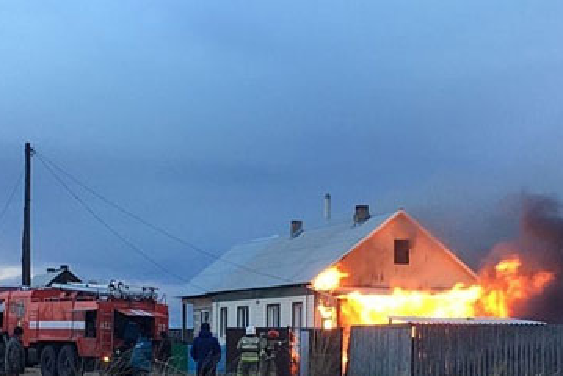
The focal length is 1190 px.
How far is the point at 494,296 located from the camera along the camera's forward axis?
43119 millimetres

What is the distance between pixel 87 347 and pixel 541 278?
17025 millimetres

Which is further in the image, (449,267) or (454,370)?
(449,267)

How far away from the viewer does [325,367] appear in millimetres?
32714

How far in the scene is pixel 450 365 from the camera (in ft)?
96.2

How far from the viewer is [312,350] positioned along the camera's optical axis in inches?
1335

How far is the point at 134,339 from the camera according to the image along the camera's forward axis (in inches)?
1221

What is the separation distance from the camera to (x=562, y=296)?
41.1 m

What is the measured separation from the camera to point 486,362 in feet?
96.0

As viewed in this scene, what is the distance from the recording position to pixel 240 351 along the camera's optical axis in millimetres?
34415

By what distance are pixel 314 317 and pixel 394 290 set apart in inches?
126

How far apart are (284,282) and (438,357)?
566 inches

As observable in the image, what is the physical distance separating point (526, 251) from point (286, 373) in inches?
438

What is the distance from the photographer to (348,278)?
4237 centimetres

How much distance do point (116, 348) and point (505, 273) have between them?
53.8 ft

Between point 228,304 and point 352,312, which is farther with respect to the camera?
point 228,304

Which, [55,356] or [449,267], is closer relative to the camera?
[55,356]

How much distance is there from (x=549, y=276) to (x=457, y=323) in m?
10.4

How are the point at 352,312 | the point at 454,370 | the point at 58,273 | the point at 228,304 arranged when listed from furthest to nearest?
the point at 58,273 → the point at 228,304 → the point at 352,312 → the point at 454,370

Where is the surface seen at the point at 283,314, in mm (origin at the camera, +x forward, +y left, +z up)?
(44004, -59, -4702)

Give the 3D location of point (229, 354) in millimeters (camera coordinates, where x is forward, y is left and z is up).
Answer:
(39692, 1740, -5620)

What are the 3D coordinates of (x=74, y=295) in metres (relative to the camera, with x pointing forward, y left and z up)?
(34.24, 6.00, -3.12)

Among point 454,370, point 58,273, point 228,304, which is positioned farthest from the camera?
point 58,273
